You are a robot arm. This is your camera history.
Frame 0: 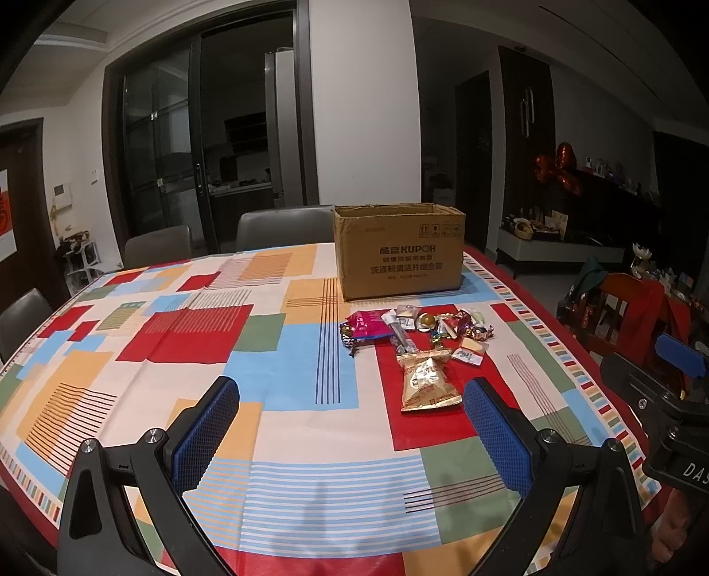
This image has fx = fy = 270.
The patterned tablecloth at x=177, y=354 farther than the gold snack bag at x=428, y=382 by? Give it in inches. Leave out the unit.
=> 3.8
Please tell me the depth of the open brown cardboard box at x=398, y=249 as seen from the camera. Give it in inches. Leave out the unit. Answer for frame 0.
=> 18.2
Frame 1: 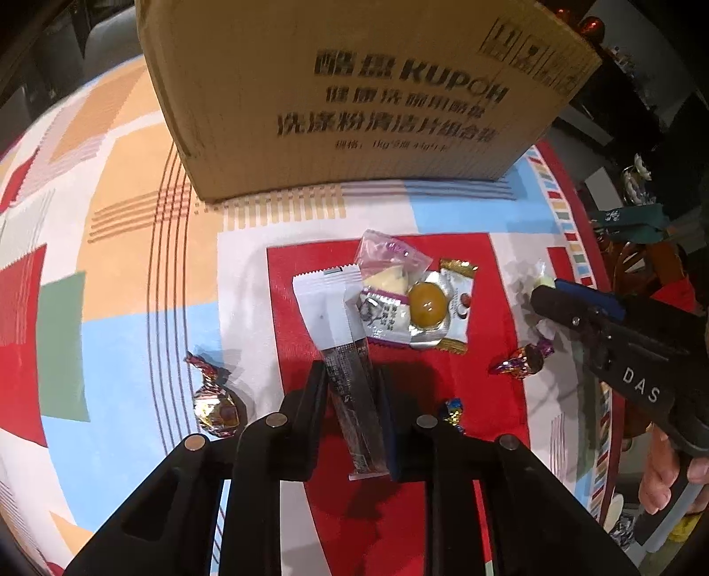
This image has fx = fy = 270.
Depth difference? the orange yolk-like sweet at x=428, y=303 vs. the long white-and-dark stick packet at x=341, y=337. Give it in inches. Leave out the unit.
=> 1.2
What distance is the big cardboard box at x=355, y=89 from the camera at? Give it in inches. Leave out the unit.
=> 3.7
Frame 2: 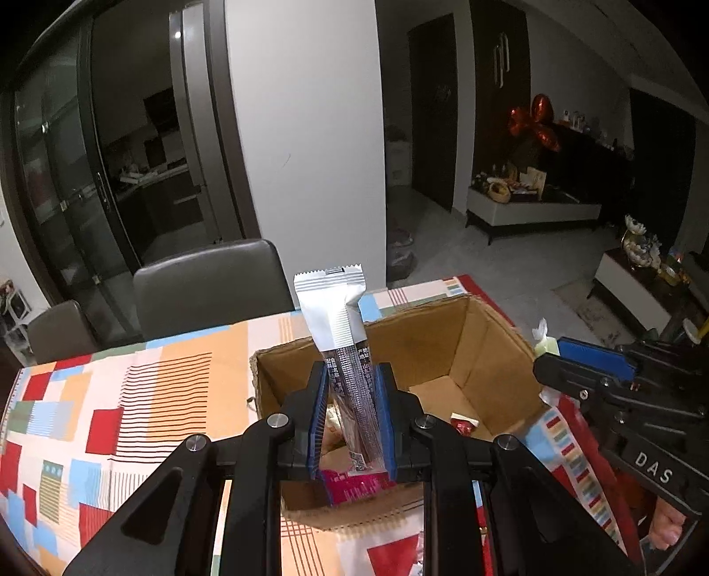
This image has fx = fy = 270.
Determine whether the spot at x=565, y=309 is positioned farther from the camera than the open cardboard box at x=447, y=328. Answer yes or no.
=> yes
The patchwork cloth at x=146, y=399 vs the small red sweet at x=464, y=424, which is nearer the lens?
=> small red sweet
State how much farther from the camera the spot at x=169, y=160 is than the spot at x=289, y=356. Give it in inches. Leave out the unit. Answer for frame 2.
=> 90.0
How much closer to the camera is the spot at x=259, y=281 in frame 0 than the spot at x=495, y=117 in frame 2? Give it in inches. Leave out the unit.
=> 41.5
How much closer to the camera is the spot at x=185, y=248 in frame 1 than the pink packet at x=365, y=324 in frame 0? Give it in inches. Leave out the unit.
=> 9.7
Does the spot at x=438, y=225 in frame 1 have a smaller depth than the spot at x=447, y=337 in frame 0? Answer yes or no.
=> yes
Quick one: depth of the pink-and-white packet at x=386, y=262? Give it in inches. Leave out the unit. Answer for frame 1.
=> 5.9
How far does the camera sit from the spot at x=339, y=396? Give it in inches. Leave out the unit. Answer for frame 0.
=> 12.1
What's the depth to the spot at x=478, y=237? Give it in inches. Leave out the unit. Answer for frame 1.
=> 7.2
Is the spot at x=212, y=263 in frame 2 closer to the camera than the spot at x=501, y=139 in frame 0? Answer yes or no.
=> yes
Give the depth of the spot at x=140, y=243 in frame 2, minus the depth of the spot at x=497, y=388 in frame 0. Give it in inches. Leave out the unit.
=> 82.5
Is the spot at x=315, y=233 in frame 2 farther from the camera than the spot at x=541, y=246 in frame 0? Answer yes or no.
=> no
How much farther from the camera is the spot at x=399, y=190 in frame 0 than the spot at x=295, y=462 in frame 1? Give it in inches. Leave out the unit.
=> 55.4
